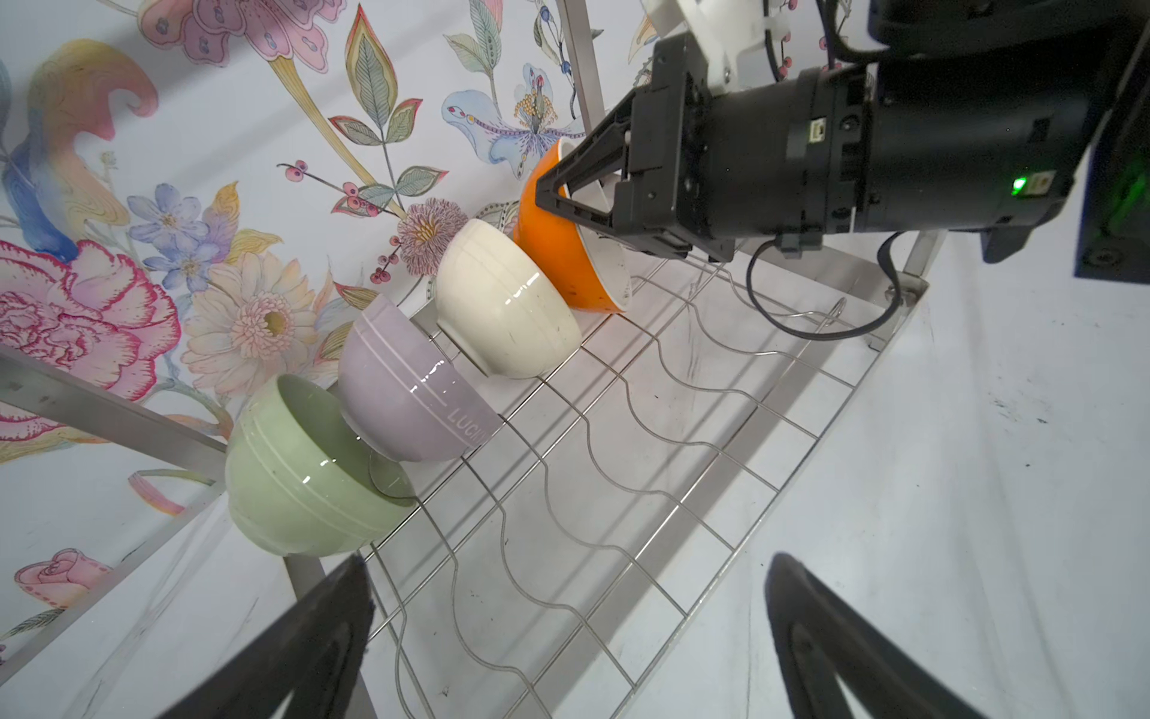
Does a 4.4 cm opening suffice to grasp the patterned bowl at pixel (305, 475) across its width?
=> no
Please tell me the depth of the patterned bowl at pixel (305, 475) as seen from the camera. No need to be exact.
=> 20 cm
how wide the lavender bowl at pixel (417, 413) is? No need to be exact.
=> 9 cm
What is the depth value of the orange bowl at pixel (581, 260)? No need to be exact.
=> 25 cm
I'm wondering how far the lavender bowl at pixel (417, 413) is from the orange bowl at pixel (581, 260). No need to be exact.
=> 13 cm
